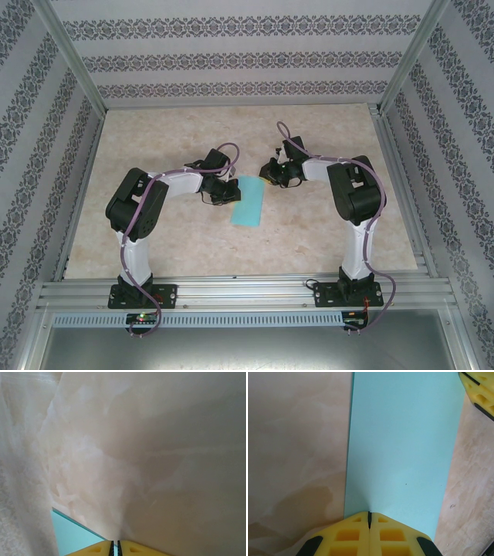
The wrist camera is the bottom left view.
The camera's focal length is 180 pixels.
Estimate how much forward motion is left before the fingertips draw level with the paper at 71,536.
1.4 inches
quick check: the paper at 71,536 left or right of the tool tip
Left
